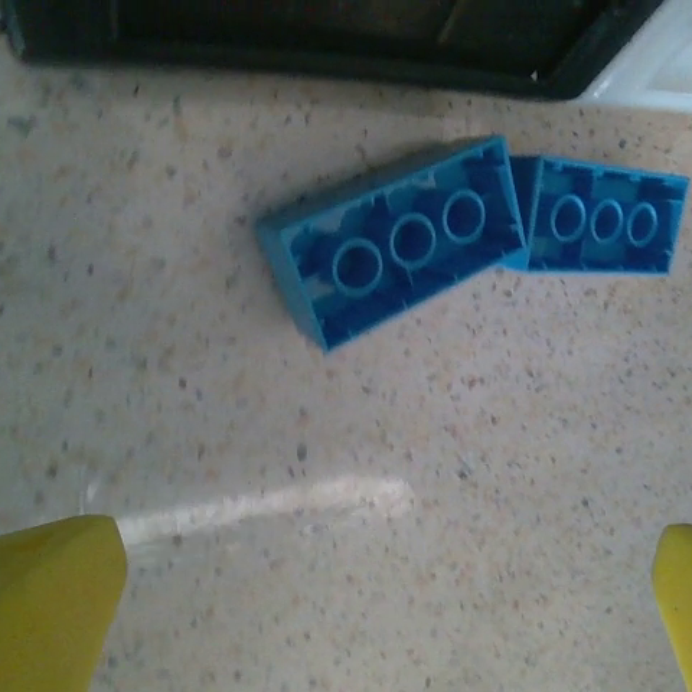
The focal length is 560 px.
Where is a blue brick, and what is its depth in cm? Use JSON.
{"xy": [604, 219], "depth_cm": 17.0}
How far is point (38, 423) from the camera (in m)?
0.130
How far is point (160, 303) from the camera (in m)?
0.136
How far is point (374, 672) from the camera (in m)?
0.206
